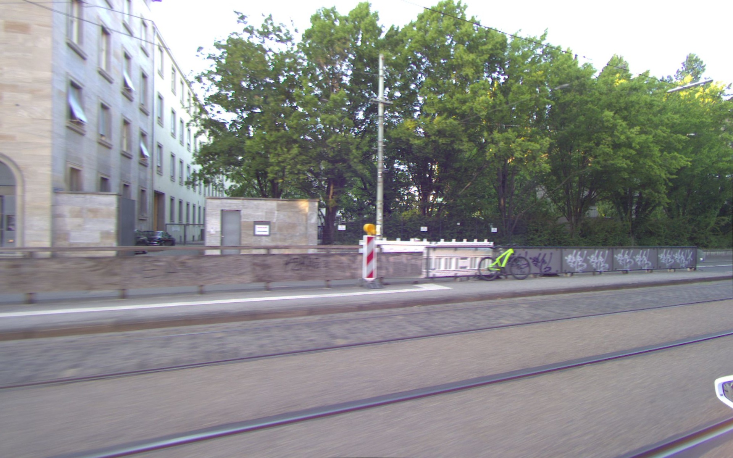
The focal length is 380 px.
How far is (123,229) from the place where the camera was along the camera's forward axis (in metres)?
19.2

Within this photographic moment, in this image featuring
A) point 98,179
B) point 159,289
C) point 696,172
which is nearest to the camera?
point 159,289

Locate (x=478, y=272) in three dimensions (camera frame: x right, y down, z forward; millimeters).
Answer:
(3187, 1136, 10934)

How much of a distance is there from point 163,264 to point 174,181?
35201mm

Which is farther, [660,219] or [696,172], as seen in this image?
[660,219]

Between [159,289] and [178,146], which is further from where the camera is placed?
[178,146]

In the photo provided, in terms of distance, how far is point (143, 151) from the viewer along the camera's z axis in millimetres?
29058

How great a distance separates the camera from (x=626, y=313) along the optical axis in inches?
262

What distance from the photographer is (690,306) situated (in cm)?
738

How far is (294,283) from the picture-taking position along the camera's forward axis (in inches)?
362

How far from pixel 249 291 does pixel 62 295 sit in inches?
172

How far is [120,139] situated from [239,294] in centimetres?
2457

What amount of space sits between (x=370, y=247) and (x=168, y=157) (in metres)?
34.2

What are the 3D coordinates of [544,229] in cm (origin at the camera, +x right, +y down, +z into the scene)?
(1224, -18, 2625)

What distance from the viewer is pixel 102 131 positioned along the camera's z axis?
2313 cm

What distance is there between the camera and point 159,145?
33.7m

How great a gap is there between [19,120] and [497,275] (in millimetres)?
21412

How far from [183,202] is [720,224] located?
174 ft

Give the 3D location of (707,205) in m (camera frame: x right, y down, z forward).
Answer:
(26.60, -1.95, 29.58)

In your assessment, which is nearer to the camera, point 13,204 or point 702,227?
point 13,204

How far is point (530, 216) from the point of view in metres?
25.8

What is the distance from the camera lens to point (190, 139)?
45.6m

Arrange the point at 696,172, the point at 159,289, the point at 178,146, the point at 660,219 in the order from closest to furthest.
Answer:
the point at 159,289 → the point at 696,172 → the point at 660,219 → the point at 178,146
